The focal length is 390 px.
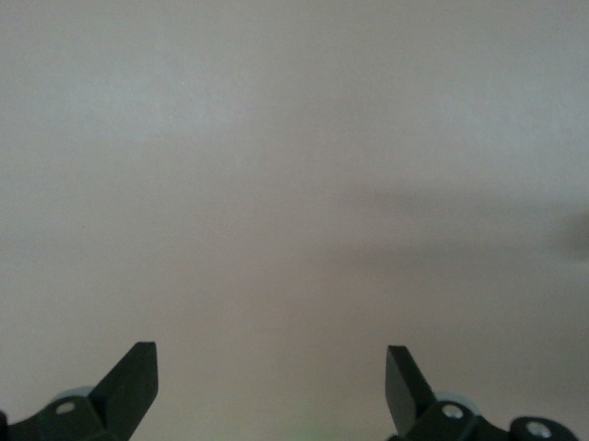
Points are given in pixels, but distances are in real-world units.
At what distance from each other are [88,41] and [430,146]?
52.3 centimetres

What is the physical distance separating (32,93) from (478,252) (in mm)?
724

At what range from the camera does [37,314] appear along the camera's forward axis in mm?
638

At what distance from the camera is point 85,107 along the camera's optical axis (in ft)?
1.881

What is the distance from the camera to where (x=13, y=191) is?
0.596 meters

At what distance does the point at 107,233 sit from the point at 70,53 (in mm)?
268

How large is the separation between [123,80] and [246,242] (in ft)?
0.986

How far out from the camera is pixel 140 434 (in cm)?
68.6

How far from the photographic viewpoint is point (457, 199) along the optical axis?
60.7cm

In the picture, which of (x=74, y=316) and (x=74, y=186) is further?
(x=74, y=316)

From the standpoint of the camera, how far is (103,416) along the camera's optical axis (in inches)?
4.50

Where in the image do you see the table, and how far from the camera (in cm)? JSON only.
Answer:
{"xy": [269, 357], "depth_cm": 65.8}

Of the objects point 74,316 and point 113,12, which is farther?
point 74,316

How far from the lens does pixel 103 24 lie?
551 millimetres

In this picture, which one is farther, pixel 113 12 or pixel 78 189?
pixel 78 189

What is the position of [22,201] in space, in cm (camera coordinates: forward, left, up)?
(60.0, 42.1, 2.9)

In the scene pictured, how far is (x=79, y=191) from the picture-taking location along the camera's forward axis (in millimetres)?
598

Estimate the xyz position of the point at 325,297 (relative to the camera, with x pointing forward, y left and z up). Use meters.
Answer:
(0.638, -0.050, -0.127)
